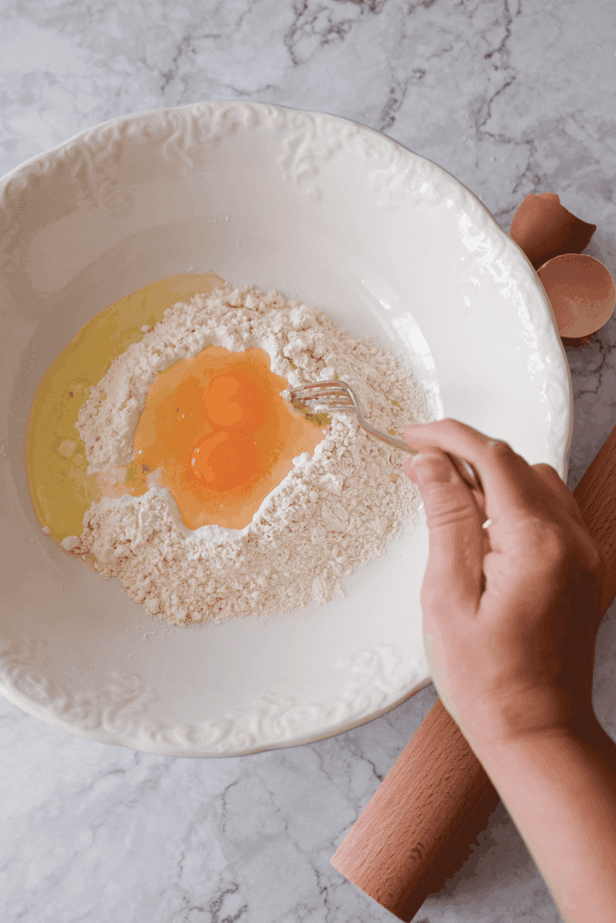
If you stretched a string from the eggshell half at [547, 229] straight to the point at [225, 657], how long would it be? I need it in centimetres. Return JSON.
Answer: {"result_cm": 29.4}
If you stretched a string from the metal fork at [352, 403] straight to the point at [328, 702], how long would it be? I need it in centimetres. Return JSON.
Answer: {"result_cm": 15.2}
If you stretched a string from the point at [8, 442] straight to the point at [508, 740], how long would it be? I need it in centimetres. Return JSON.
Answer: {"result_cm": 29.5}
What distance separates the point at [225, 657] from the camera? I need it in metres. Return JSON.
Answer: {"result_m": 0.405}
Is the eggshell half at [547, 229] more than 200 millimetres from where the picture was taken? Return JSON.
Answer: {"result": true}
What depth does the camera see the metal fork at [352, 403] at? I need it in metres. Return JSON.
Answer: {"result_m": 0.396}
